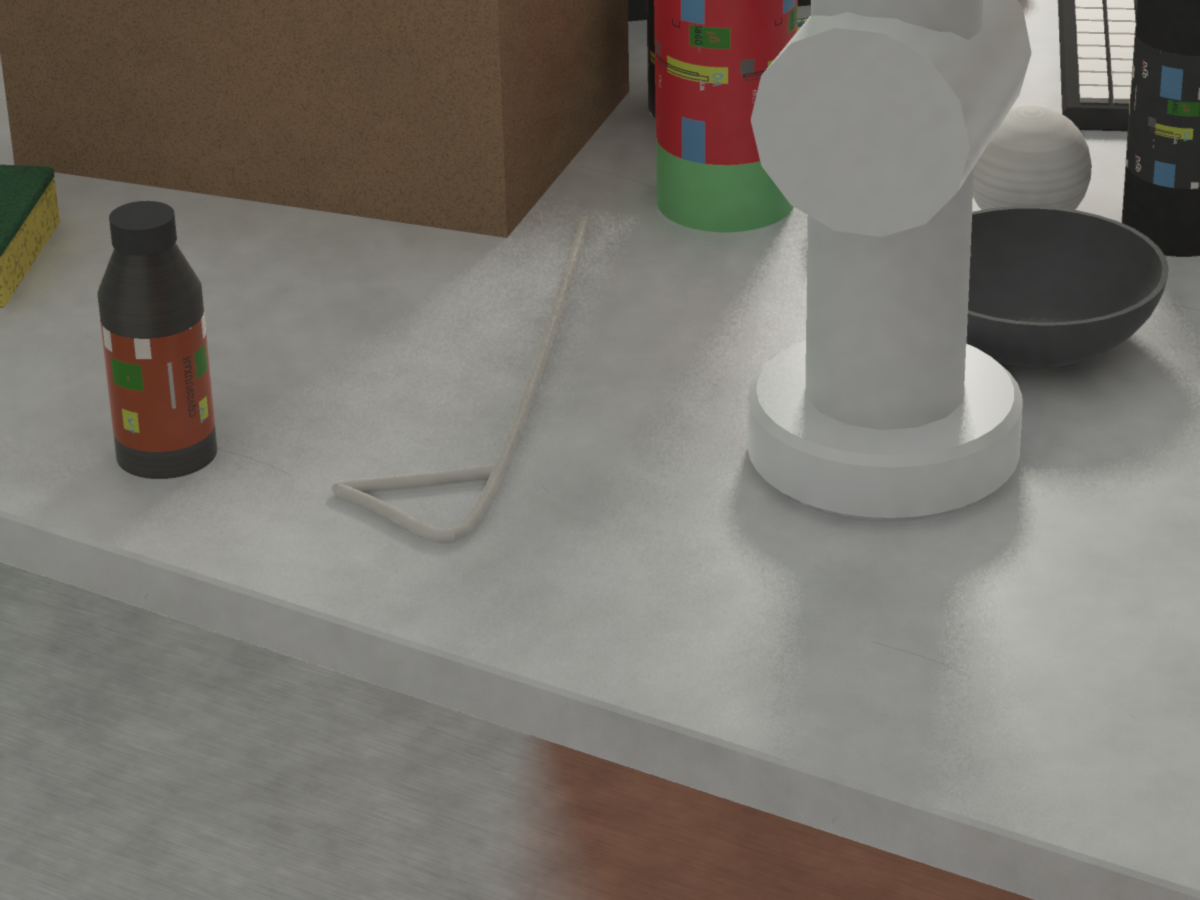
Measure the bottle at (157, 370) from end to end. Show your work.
Actual span ≈ 13.4 cm
Edge pixels: (139, 201), (169, 478)
Span in the image = √((169 - 139)² + (478 - 201)²) = 279 px
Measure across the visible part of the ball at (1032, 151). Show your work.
Actual span ≈ 5.4 cm
Edge pixels: (1032, 106), (1032, 205)
Span in the image = 205 - 106 = 99 px
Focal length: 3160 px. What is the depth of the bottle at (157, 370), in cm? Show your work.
Distance = focal length × actual span / span in the image = 3160 × 13.4 / 279 = 151.8 cm
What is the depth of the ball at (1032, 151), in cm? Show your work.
Distance = focal length × actual span / span in the image = 3160 × 5.4 / 99 = 172.4 cm
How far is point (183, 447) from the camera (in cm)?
148.9
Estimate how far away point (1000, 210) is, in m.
1.63
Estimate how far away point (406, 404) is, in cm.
155.1
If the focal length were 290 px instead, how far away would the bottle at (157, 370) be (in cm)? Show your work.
Distance = focal length × actual span / span in the image = 290 × 13.4 / 279 = 13.9 cm
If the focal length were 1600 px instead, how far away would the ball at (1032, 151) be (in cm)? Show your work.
Distance = focal length × actual span / span in the image = 1600 × 5.4 / 99 = 87.3 cm
